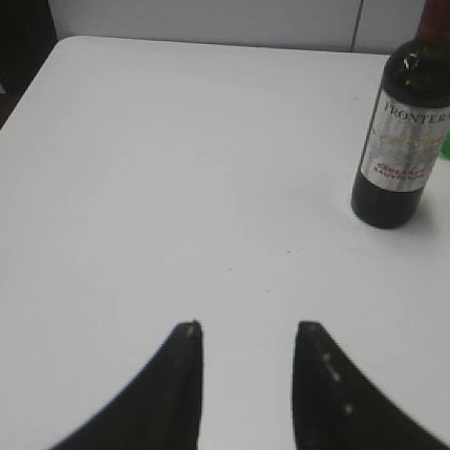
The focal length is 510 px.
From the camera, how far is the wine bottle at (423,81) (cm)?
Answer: approx. 35.3 cm
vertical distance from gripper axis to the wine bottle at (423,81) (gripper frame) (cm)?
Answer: 4.0 cm up
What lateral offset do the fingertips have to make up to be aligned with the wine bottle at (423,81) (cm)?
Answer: 12.2 cm right
